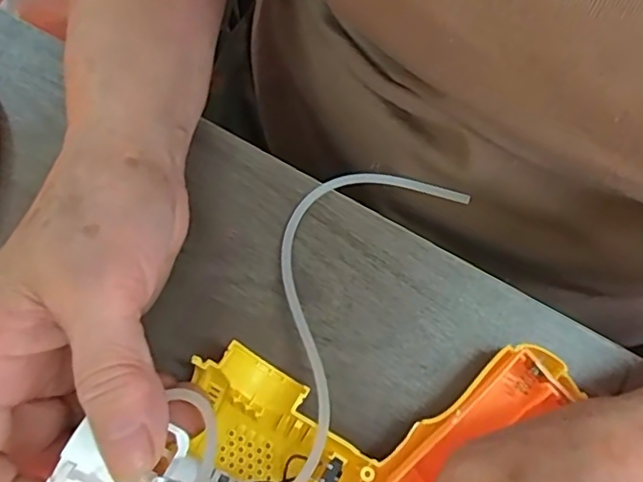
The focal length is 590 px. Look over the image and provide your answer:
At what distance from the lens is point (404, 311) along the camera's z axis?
9.40 inches

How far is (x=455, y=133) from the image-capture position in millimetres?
226

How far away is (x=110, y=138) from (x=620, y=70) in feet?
0.500

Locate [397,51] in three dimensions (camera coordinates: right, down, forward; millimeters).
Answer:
(26, -64, 198)

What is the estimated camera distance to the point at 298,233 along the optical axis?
24.6 cm

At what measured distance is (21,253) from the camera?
6.95 inches

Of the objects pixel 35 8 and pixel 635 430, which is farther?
pixel 35 8

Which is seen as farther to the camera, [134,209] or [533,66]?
[134,209]

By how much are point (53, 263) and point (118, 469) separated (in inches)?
2.37

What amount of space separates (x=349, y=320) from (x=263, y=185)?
68 mm

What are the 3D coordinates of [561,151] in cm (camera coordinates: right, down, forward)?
(7.8, -2.9, 18.6)

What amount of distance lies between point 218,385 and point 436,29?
0.485 feet

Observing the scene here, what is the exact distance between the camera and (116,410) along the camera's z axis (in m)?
0.169

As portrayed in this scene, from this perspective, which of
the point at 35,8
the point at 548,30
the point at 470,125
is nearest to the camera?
the point at 548,30

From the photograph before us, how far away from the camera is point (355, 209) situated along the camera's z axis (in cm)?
25.1

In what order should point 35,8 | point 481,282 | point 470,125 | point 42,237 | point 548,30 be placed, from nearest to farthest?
point 548,30 → point 42,237 → point 470,125 → point 481,282 → point 35,8

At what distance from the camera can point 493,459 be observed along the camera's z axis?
0.166 m

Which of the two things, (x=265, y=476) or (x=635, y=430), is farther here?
(x=265, y=476)

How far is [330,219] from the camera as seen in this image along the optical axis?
0.249 meters

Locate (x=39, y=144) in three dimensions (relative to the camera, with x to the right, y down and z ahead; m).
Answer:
(-0.120, -0.042, 0.261)

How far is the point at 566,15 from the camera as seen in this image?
14.7 centimetres

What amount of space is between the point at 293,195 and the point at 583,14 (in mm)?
138

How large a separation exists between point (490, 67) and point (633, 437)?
112 millimetres
